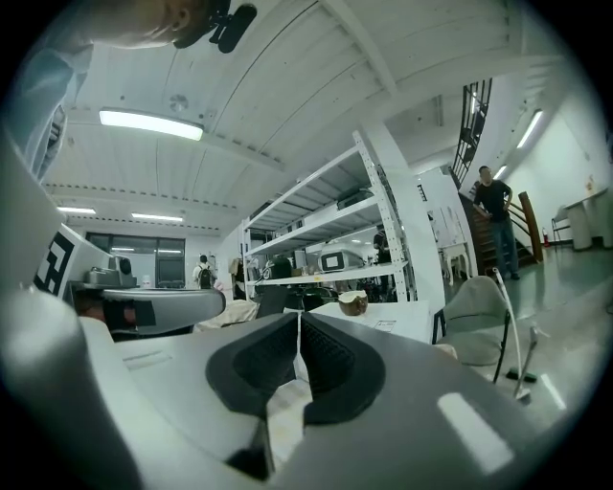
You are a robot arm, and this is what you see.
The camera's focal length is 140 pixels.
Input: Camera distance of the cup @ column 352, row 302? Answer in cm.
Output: Around 41.4cm
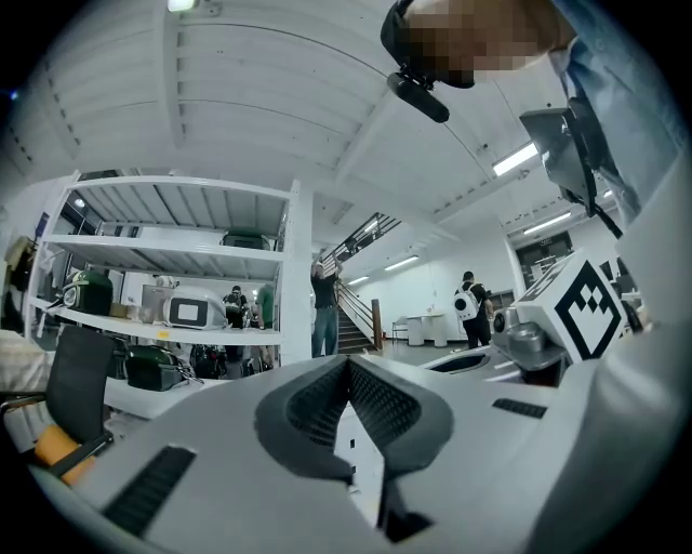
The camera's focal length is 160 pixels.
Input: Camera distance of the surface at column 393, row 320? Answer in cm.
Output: Around 483.0cm
